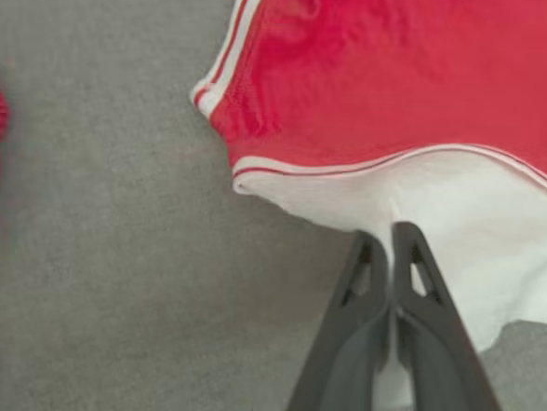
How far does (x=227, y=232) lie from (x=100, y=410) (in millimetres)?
91

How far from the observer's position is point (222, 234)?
0.775ft

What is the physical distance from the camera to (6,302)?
23.0 cm

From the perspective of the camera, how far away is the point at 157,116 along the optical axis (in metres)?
0.25

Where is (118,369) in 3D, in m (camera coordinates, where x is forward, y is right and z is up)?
(0.222, -0.065, -0.071)

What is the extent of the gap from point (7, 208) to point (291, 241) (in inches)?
4.98

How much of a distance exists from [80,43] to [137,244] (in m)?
0.11

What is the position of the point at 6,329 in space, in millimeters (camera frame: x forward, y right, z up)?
(227, -110, -52)

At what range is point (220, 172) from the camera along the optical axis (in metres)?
0.24

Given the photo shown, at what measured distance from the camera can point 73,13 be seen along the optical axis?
27.3 centimetres

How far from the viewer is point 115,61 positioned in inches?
10.39

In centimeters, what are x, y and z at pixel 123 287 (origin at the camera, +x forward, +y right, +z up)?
(23.0, -6.5, -3.7)

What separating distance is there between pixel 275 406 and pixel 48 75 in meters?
0.20

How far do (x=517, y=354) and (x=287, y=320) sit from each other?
12.5 centimetres

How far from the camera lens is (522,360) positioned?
0.22 metres

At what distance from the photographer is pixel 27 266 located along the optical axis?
0.23 meters

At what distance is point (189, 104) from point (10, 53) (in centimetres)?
9.0

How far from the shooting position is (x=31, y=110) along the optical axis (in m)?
0.26
